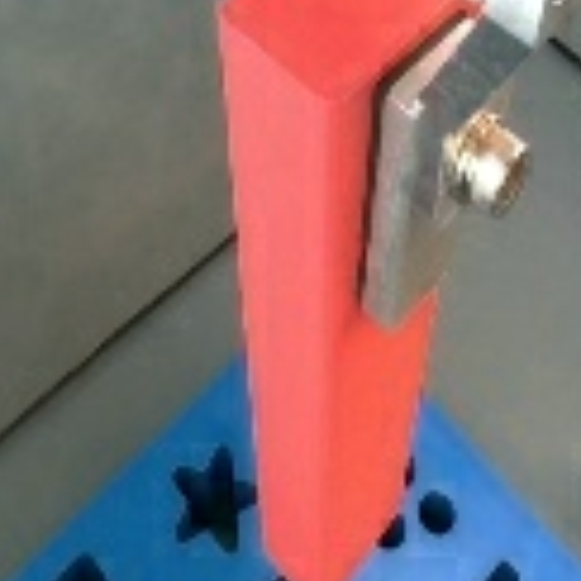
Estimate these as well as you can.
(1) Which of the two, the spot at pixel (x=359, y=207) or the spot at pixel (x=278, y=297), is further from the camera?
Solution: the spot at pixel (x=278, y=297)
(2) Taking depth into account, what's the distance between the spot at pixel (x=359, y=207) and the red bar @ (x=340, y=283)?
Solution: roughly 1.3 centimetres
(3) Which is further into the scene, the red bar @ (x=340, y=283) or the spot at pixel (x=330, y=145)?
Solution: the red bar @ (x=340, y=283)
